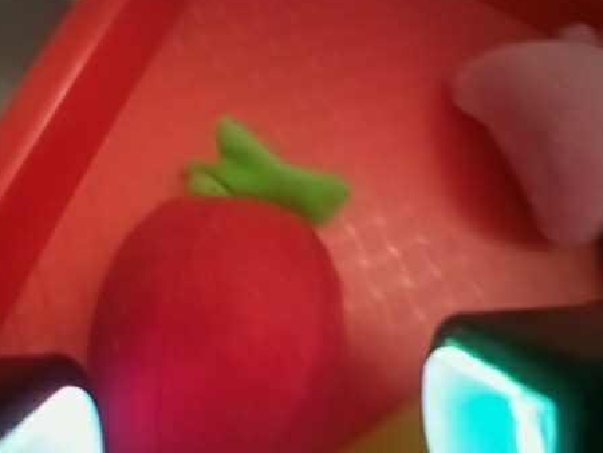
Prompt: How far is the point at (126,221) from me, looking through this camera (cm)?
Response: 10cm

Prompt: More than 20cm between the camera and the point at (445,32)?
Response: no

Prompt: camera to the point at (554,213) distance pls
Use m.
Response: 0.11m

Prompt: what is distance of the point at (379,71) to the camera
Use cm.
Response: 12cm

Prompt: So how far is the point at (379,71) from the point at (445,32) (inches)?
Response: 1in

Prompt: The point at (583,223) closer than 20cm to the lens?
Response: yes

